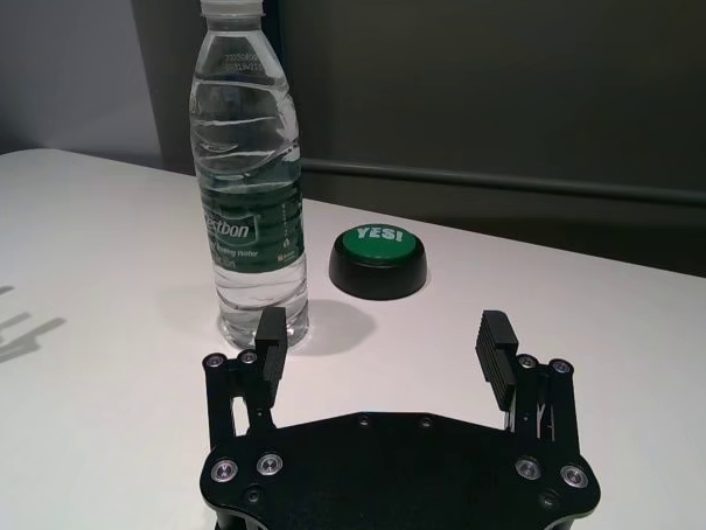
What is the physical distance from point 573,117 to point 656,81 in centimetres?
11.1

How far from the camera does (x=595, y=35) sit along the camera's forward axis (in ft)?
2.019

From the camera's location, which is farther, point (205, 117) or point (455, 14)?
point (455, 14)

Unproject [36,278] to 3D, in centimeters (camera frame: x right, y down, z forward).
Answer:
(-30.7, 1.3, 44.0)

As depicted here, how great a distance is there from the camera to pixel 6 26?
678 millimetres

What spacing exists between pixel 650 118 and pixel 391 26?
1.279 ft

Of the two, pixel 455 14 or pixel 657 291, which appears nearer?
pixel 657 291

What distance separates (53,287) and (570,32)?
2.281 feet

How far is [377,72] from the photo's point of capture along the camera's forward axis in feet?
2.271

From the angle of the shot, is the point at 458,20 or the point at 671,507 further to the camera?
the point at 458,20

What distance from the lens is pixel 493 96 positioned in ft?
2.222

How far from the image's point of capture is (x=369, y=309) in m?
0.408

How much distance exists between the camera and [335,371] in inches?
13.27

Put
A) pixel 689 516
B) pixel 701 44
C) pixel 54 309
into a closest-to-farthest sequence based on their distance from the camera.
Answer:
pixel 689 516 < pixel 54 309 < pixel 701 44

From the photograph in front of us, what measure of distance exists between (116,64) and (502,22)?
55.1cm

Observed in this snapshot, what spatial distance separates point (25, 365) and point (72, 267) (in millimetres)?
154

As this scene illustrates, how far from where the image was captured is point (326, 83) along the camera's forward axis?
72.2cm

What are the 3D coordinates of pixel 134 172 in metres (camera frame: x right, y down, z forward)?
(-0.348, -0.148, 0.728)

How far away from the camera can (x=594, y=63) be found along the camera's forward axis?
2.075ft

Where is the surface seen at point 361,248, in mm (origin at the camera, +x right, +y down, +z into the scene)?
(7, -15, 419)

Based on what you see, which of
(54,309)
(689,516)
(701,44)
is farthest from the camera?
(701,44)

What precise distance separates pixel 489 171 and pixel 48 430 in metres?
0.655

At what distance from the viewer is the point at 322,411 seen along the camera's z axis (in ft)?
0.991
